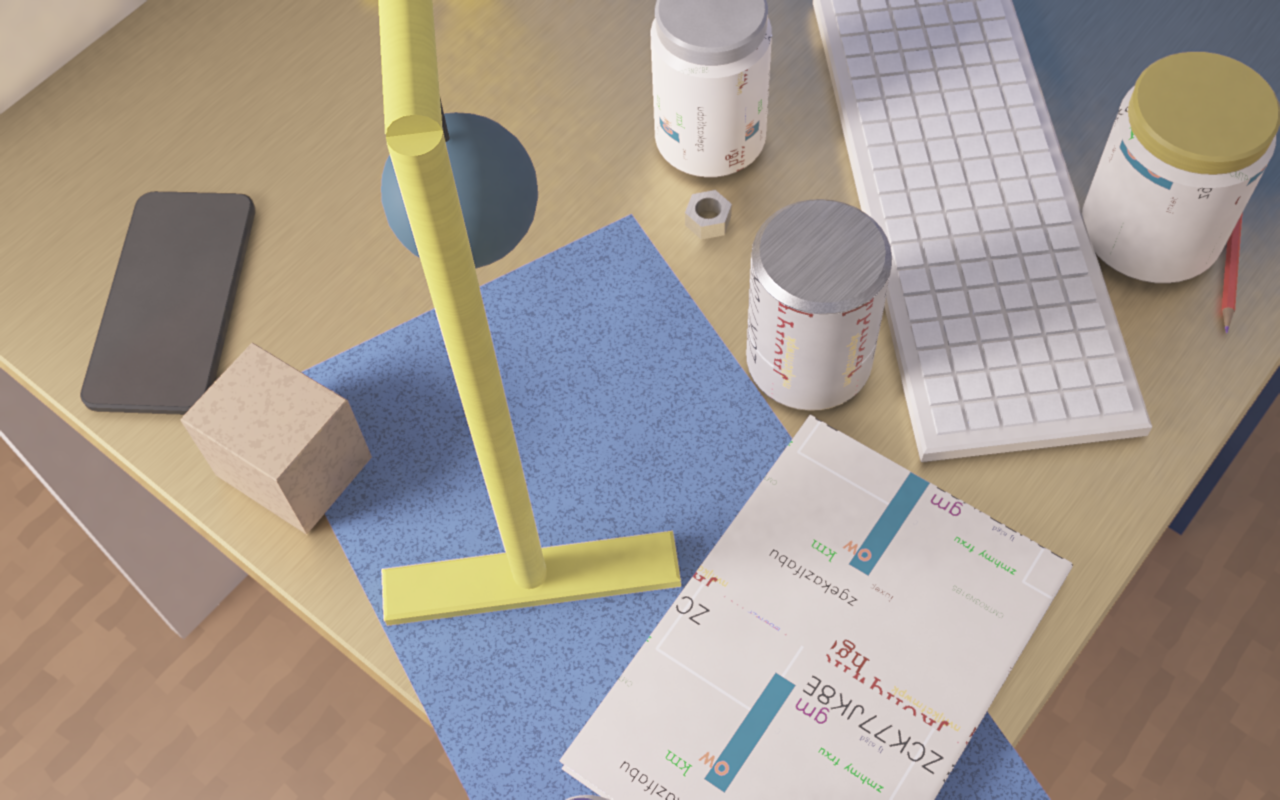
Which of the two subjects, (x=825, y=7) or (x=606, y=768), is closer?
(x=606, y=768)

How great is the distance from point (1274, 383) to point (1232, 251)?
47.6 centimetres

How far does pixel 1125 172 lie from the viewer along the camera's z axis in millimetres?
816

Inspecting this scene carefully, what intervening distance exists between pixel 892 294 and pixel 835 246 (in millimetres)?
111

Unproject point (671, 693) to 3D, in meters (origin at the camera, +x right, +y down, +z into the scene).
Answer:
(0.016, 0.151, 0.743)

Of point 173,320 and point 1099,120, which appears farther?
point 1099,120

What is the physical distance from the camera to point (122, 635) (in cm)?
155.7

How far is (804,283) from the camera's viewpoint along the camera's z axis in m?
0.752

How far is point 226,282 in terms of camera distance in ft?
2.924

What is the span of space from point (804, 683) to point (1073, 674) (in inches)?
33.37

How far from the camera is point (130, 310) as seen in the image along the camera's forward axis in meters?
0.883

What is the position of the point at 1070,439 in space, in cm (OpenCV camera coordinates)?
(24.2, 2.2, 81.5)

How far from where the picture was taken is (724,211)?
2.943ft

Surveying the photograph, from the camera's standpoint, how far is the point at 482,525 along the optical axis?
0.811 m

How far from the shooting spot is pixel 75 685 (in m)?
1.531

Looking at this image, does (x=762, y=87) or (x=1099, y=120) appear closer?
(x=762, y=87)

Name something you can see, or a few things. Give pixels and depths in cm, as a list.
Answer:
- jar (1180, 165): 78.5 cm
- nut (708, 204): 90.9 cm

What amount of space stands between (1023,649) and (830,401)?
0.174m
